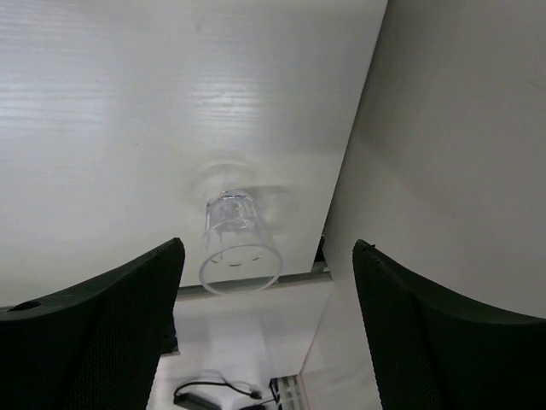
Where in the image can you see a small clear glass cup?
(240, 243)

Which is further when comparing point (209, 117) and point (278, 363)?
point (278, 363)

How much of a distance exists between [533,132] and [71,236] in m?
0.33

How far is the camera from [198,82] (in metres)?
0.22

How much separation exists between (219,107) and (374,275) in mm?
172

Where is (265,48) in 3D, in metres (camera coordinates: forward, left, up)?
(0.218, 0.010, 0.101)

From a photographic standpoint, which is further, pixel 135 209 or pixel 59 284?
pixel 59 284

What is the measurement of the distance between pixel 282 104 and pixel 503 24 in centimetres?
13.8

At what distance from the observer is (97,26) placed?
0.19 m

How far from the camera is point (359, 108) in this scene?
275 mm

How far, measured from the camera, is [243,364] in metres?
0.52

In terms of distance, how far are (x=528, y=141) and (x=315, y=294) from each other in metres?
0.31

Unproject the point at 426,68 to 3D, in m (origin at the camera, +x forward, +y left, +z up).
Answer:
(0.214, -0.094, 0.086)

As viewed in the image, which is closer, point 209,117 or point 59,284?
point 209,117

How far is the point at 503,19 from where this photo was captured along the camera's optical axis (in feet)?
0.52

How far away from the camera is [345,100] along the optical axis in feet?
0.84

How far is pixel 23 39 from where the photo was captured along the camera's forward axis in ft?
0.61

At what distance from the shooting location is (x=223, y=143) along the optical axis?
25.8 centimetres
